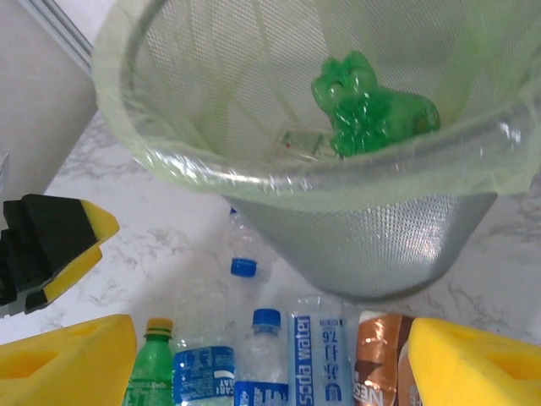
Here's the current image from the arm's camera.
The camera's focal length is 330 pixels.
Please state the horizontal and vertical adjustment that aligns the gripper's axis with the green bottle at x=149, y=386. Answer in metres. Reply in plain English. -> You'd move 0.124 meters left and 0.233 meters down.
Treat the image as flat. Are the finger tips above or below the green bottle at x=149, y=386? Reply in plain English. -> In the image, the finger tips are above the green bottle at x=149, y=386.
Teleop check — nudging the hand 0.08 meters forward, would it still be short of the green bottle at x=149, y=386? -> Yes
